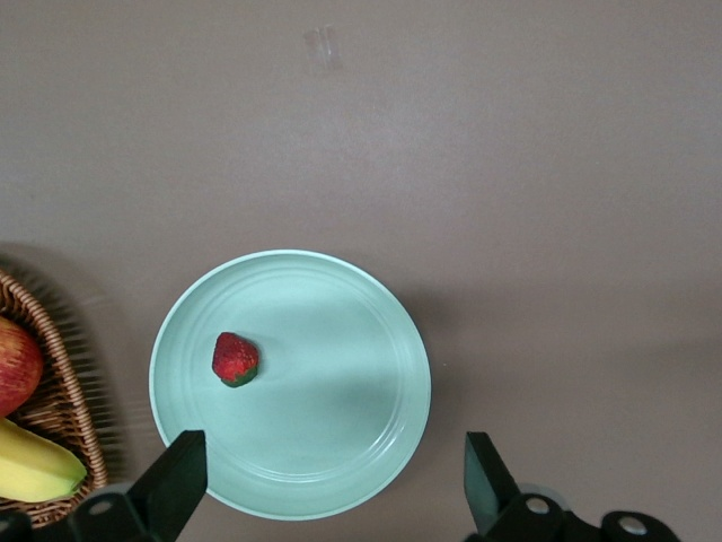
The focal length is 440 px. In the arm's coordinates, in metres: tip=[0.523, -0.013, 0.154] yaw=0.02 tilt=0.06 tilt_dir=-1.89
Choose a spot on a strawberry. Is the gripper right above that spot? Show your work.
Strawberry: pixel (234, 355)
Going straight down, the gripper lands at: (355, 328)
Gap right in the image ≈ -0.083 m
Gap up in the image ≈ -0.011 m
Image right, in the arm's axes = (cos(yaw), sin(yaw)) = (cos(0.02), sin(0.02)) = (1.000, 0.020)
Image up, in the arm's axes = (-sin(yaw), cos(yaw)) = (-0.020, 1.000)
Move = gap right × image right + gap up × image up = -0.083 × (1.000, 0.020) + (-0.011) × (-0.020, 1.000) = (-0.083, -0.013) m
Target = tip + move = (0.523, -0.013) + (-0.083, -0.013) = (0.440, -0.026) m
Length of the move = √((-0.083)² + (-0.013)²) = 0.084 m
Lined up (within 0.02 m)? 0.084 ≥ 0.02, so no
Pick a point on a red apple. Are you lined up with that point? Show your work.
Red apple: pixel (20, 356)
Going straight down, the gripper lands at: (355, 328)
Gap right in the image ≈ -0.218 m
Gap up in the image ≈ -0.005 m
Image right, in the arm's axes = (cos(yaw), sin(yaw)) = (cos(0.02), sin(0.02)) = (1.000, 0.020)
Image up, in the arm's axes = (-sin(yaw), cos(yaw)) = (-0.020, 1.000)
Move = gap right × image right + gap up × image up = -0.218 × (1.000, 0.020) + (-0.005) × (-0.020, 1.000) = (-0.218, -0.009) m
Target = tip + move = (0.523, -0.013) + (-0.218, -0.009) = (0.305, -0.022) m
Length of the move = √((-0.218)² + (-0.009)²) = 0.218 m
Lined up (within 0.02 m)? 0.218 ≥ 0.02, so no
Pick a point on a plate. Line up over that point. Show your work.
Plate: pixel (309, 439)
Going straight down, the gripper lands at: (355, 328)
Gap right in the image ≈ -0.037 m
Gap up in the image ≈ -0.086 m
Image right, in the arm's axes = (cos(yaw), sin(yaw)) = (cos(0.02), sin(0.02)) = (1.000, 0.020)
Image up, in the arm's axes = (-sin(yaw), cos(yaw)) = (-0.020, 1.000)
Move = gap right × image right + gap up × image up = -0.037 × (1.000, 0.020) + (-0.086) × (-0.020, 1.000) = (-0.035, -0.087) m
Target = tip + move = (0.523, -0.013) + (-0.035, -0.087) = (0.488, -0.100) m
Length of the move = √((-0.035)² + (-0.087)²) = 0.094 m
Lined up already (within 0.02 m)? 0.094 ≥ 0.02, so no
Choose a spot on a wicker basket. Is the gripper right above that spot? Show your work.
Wicker basket: pixel (56, 414)
Going straight down, the gripper lands at: (355, 328)
Gap right in the image ≈ -0.227 m
Gap up in the image ≈ -0.062 m
Image right, in the arm's axes = (cos(yaw), sin(yaw)) = (cos(0.02), sin(0.02)) = (1.000, 0.020)
Image up, in the arm's axes = (-sin(yaw), cos(yaw)) = (-0.020, 1.000)
Move = gap right × image right + gap up × image up = -0.227 × (1.000, 0.020) + (-0.062) × (-0.020, 1.000) = (-0.226, -0.067) m
Target = tip + move = (0.523, -0.013) + (-0.226, -0.067) = (0.297, -0.080) m
Length of the move = √((-0.226)² + (-0.067)²) = 0.236 m
Lined up (within 0.02 m)? 0.236 ≥ 0.02, so no
